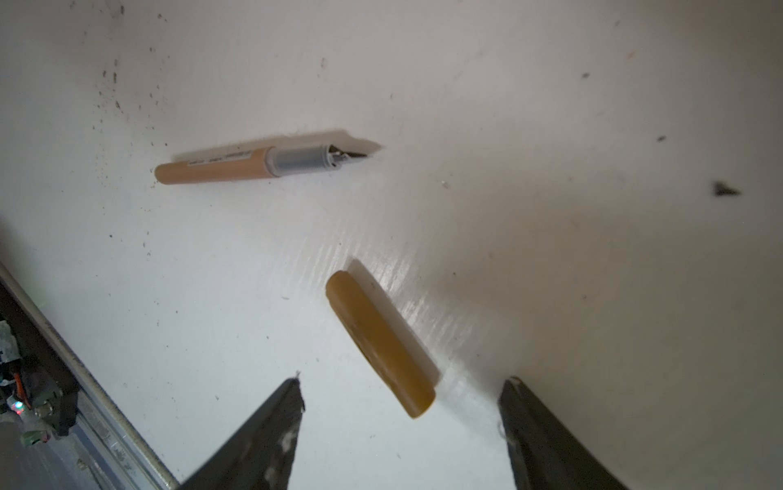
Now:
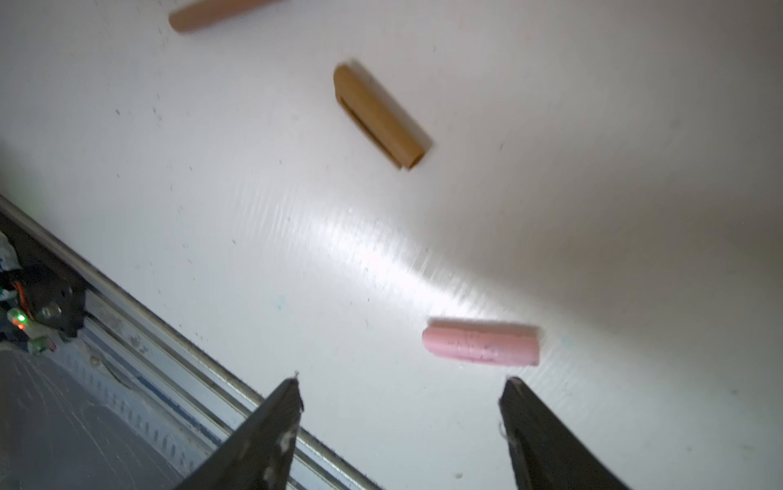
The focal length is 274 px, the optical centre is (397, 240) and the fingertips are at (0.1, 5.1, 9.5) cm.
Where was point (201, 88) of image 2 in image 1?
[187, 240]
